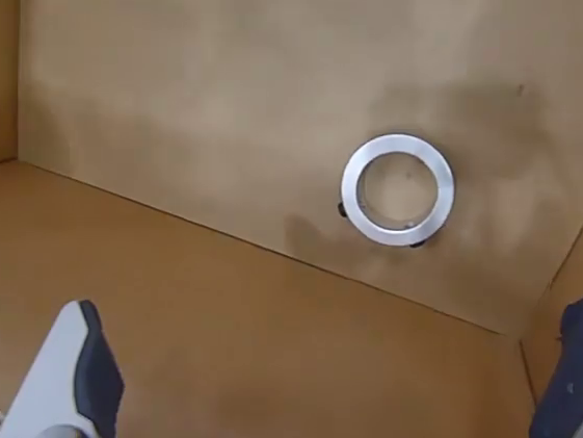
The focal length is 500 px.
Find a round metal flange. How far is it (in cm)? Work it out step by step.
Pixel: (396, 142)
Endpoints: (357, 149), (437, 229)
Span in the image = sqrt((437 - 357)^2 + (229 - 149)^2) = 113 px
Physical span: about 5.0 cm
Depth = focal length * physical span / span in the image = 500 * 5.0 / 113 = 22.1 cm
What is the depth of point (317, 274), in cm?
25.2
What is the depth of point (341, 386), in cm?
18.5
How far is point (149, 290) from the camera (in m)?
0.202
